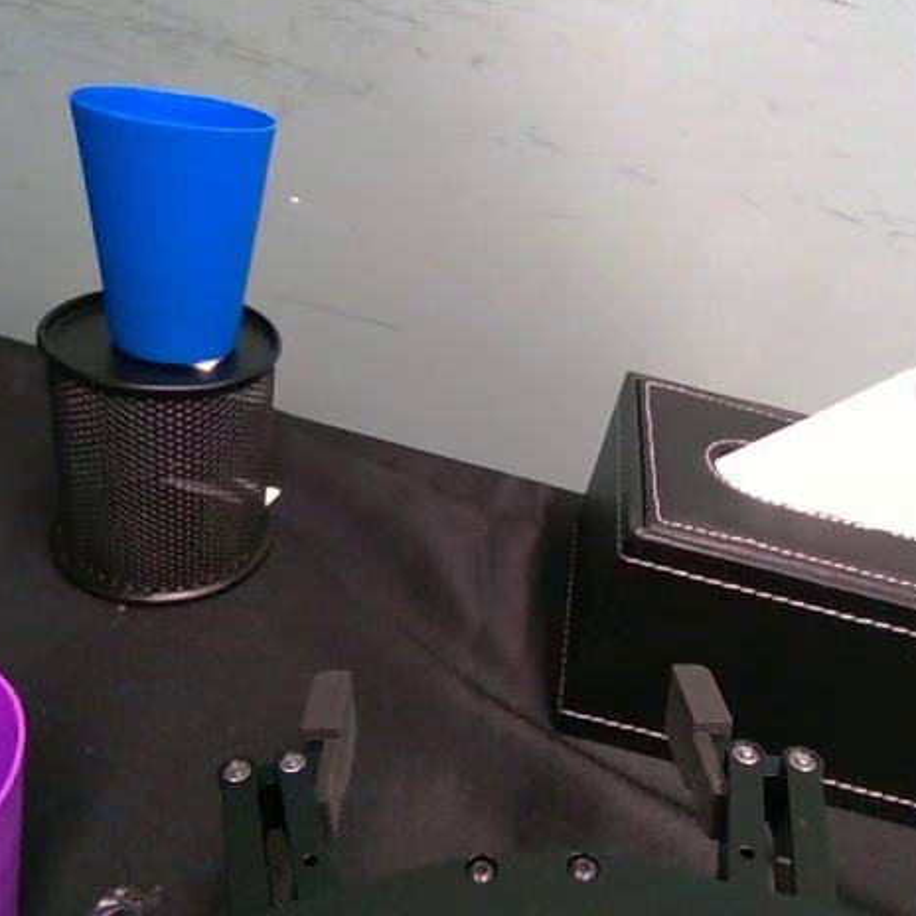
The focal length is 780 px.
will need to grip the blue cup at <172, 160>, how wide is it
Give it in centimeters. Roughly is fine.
Somewhere near 5 cm.
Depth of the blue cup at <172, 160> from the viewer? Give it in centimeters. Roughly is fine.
The depth is 23 cm.
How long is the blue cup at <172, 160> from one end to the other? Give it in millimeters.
Roughly 93 mm.
